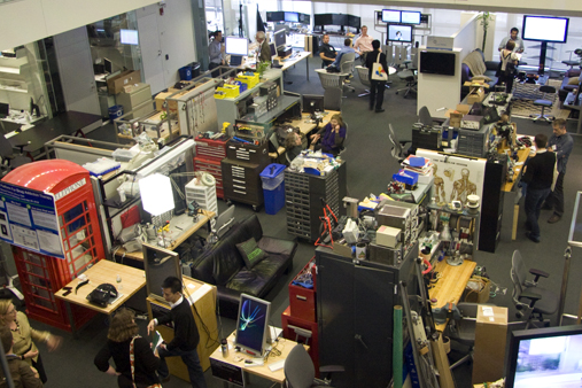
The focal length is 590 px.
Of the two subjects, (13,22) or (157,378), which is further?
(13,22)

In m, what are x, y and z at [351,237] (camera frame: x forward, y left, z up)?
(5.00, -0.52, -0.37)

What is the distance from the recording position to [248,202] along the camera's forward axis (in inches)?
347

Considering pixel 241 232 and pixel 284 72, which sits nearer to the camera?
pixel 241 232

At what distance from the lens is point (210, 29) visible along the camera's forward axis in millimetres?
15073

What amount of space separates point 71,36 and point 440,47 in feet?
23.1

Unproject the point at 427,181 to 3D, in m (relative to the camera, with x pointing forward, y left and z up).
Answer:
(6.46, -1.51, 0.13)

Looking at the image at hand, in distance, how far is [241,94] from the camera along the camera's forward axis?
926 cm

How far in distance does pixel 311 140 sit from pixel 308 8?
8.68m

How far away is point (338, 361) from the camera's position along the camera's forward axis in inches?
210

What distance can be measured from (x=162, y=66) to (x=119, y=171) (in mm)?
6964

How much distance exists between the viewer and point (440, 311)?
217 inches

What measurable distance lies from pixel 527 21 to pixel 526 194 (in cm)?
708

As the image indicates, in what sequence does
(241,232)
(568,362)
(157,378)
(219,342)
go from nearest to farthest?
(568,362) → (157,378) → (219,342) → (241,232)

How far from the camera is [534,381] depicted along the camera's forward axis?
3.78 meters

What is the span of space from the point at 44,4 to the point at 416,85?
8281mm

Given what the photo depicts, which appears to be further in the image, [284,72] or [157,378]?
[284,72]

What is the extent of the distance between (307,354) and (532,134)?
7821 mm

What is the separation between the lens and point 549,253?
24.7 ft

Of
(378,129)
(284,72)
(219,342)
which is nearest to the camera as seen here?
(219,342)

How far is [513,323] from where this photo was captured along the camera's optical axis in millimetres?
5645

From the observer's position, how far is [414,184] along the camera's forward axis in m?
6.26

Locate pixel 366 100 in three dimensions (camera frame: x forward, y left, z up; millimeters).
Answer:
(13196, -1717, 2119)
